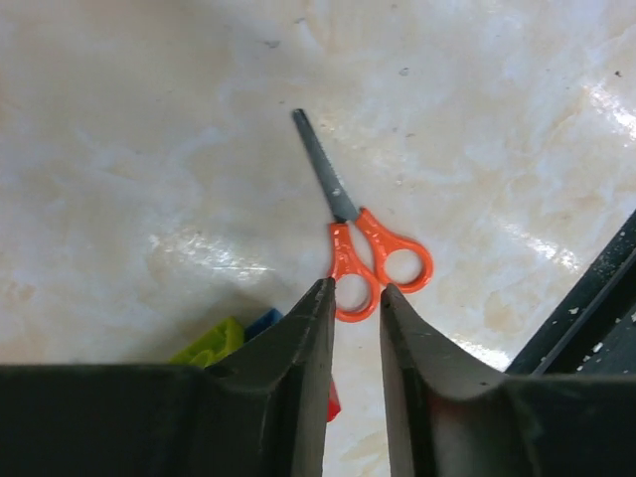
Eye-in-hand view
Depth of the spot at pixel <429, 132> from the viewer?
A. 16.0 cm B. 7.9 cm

A

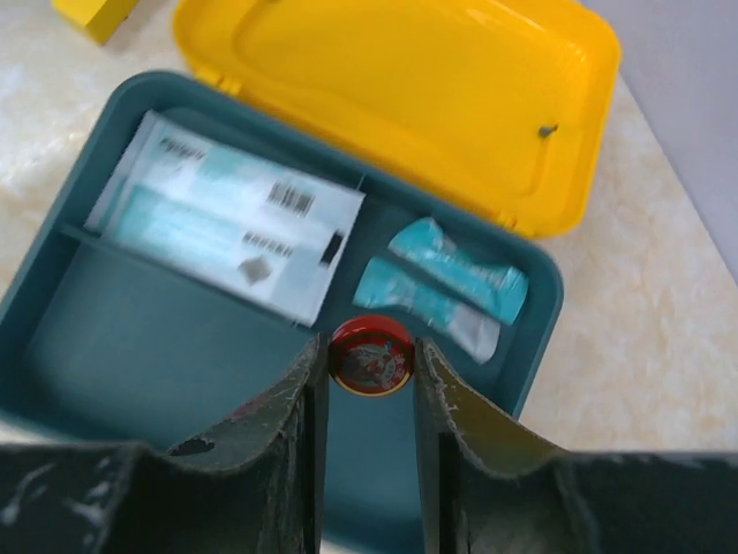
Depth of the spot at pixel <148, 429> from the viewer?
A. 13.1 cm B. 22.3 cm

B

